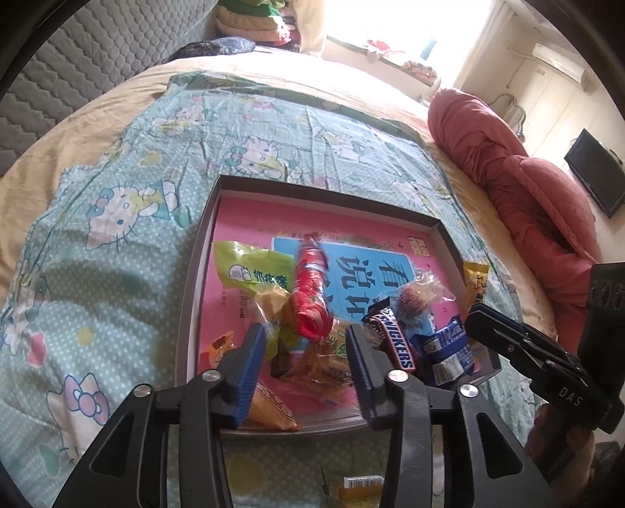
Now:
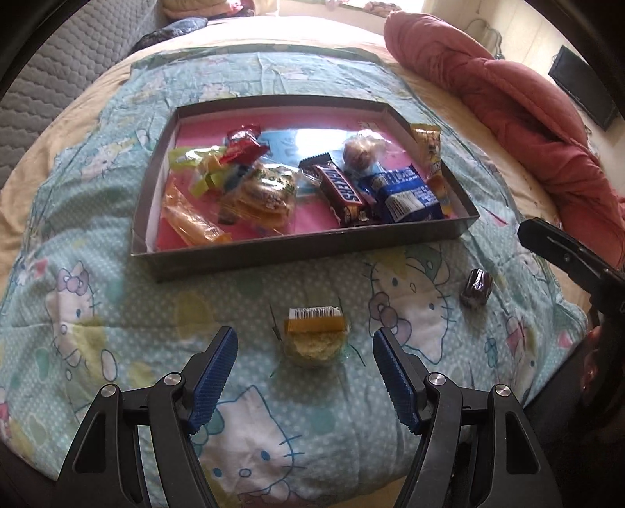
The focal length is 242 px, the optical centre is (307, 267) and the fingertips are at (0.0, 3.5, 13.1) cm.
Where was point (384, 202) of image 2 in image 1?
[431, 365]
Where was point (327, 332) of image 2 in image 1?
[373, 495]
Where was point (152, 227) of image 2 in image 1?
[190, 367]
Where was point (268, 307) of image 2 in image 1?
[319, 468]
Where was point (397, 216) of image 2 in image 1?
[440, 381]
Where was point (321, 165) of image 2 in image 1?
[382, 316]
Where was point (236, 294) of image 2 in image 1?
[291, 458]
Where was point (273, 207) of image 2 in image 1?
[347, 385]
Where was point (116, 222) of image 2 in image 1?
[135, 327]
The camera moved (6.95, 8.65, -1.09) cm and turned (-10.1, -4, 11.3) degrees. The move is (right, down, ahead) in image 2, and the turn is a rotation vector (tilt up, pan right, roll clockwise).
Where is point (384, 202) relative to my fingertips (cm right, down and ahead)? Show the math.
Match in image 1: (431, 365)
Lens distortion: too large to triangulate
Depth by eye ≈ 19.2 cm
Right of the camera ≈ 6.5 cm
Down from the camera ≈ -5.5 cm
From the fingertips = (right, down, depth) - fingertips = (6.5, -5.5, 19.2) - (0.0, 3.5, 13.1) = (6.5, -9.0, 6.1) cm
Is that point where the fingertips would close? no
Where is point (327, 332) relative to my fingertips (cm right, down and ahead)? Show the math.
Match in image 1: (373, 495)
Lens distortion: too large to triangulate
Depth by eye ≈ 13.6 cm
Right of the camera ≈ 1.2 cm
Down from the camera ≈ 3.8 cm
From the fingertips = (right, down, depth) - fingertips = (1.2, 3.8, 13.6) - (0.0, 3.5, 13.1) = (1.2, 0.3, 0.5) cm
Is that point where the fingertips would close? yes
